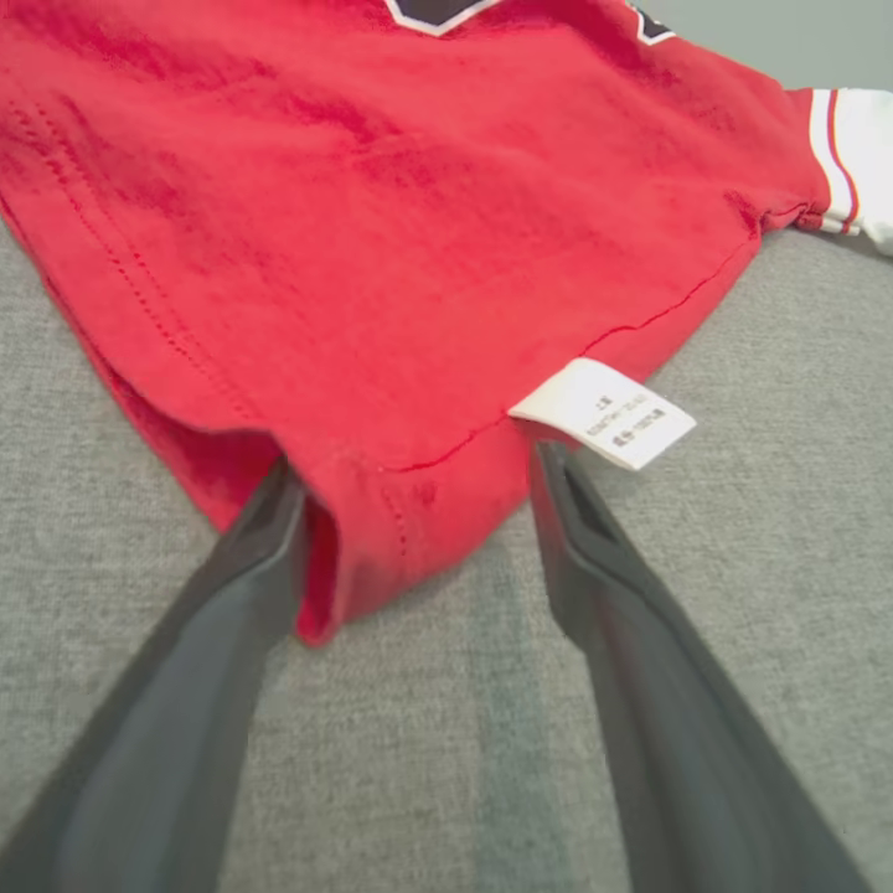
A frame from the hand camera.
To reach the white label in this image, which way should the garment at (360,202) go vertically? down
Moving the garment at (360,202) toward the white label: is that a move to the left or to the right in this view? right
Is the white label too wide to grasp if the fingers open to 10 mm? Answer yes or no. Yes
